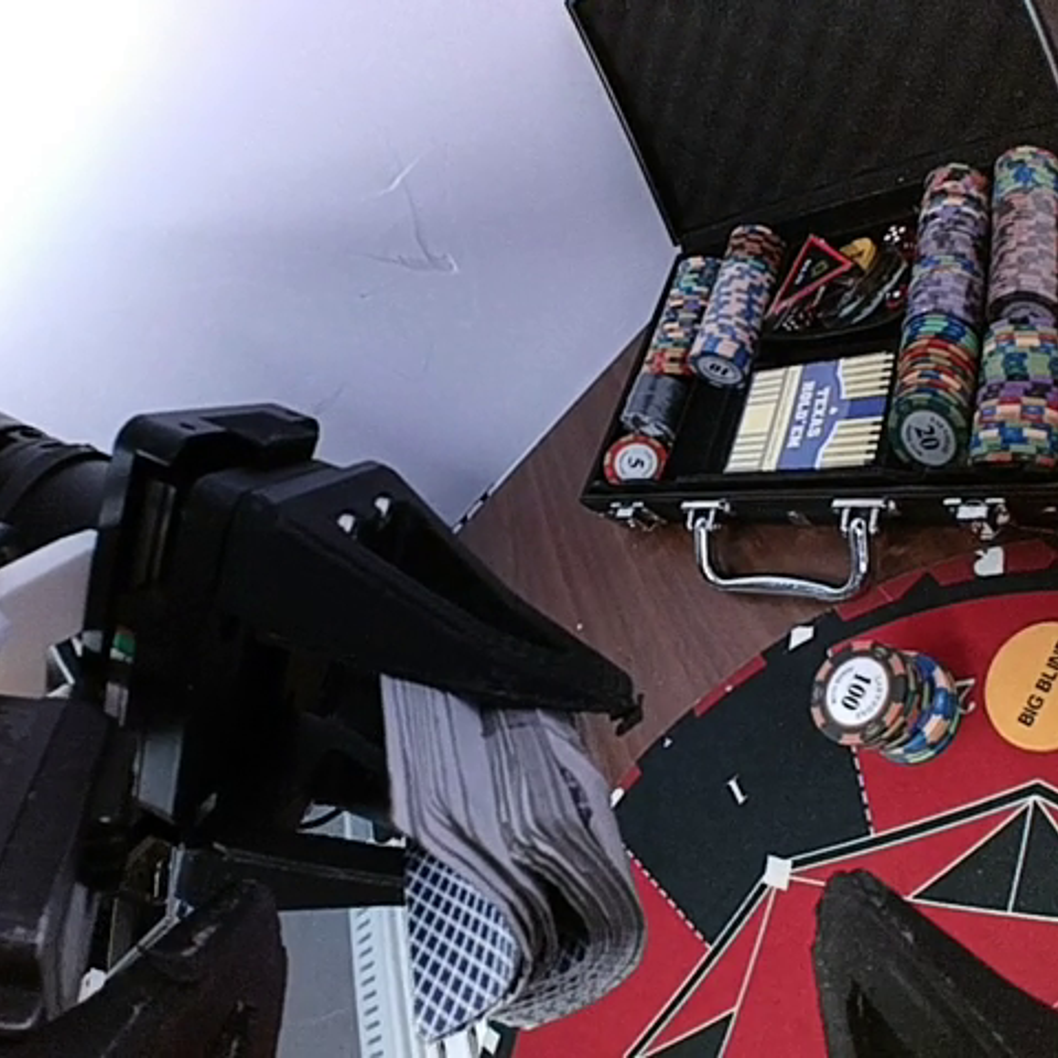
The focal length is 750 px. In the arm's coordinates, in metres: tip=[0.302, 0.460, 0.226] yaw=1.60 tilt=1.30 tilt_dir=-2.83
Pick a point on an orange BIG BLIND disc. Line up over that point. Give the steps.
Orange BIG BLIND disc: at (1045, 682)
Spot straight below the gripper: (612, 937)
Offset right in the image ≈ 0.057 m
Offset up in the image ≈ 0.088 m
Image right, in the arm's axes = (cos(yaw), sin(yaw)) = (cos(1.60), sin(1.60)) = (-0.029, 1.000)
Image up, in the arm's axes = (-sin(yaw), cos(yaw)) = (-1.000, -0.029)
Move = offset right * image right + offset up * image up = 0.057 * (-0.029, 1.000) + 0.088 * (-1.000, -0.029) = (-0.090, 0.054) m
Target = tip + move = (0.302, 0.460) + (-0.090, 0.054) = (0.212, 0.514) m
Distance to move = sqrt((-0.090)^2 + 0.054^2) = 0.105 m
Already lined up (within 0.02 m)? 0.105 >= 0.02, so no
